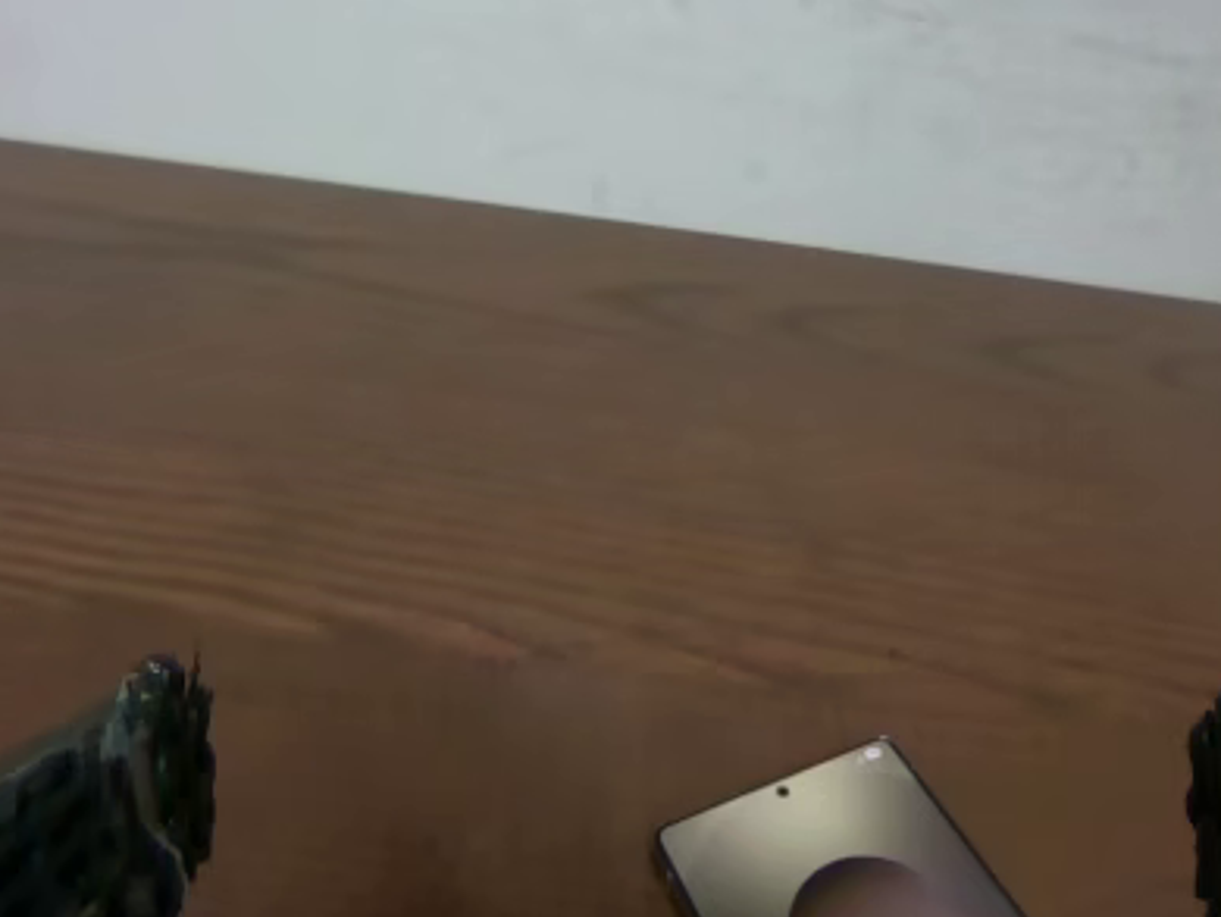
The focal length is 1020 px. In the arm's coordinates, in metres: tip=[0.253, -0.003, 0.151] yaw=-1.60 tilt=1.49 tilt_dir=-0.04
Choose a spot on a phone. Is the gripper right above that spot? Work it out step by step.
Phone: at (824, 865)
Where the gripper would land: below the picture
Error right in the picture ~ 0.050 m
Error up in the picture ~ 0.095 m
Picture right, in the arm's axes = (cos(yaw), sin(yaw)) = (cos(-1.60), sin(-1.60)) = (-0.029, -1.000)
Picture up, in the arm's axes = (-sin(yaw), cos(yaw)) = (1.000, -0.029)
Move = error right * picture right + error up * picture up = 0.050 * (-0.029, -1.000) + 0.095 * (1.000, -0.029) = (0.094, -0.053) m
Goal = tip + move = (0.253, -0.003) + (0.094, -0.053) = (0.347, -0.056) m
Distance to move = sqrt(0.094**2 + (-0.053)**2) = 0.108 m
Lined up (within 0.02 m)? 0.108 >= 0.02, so no
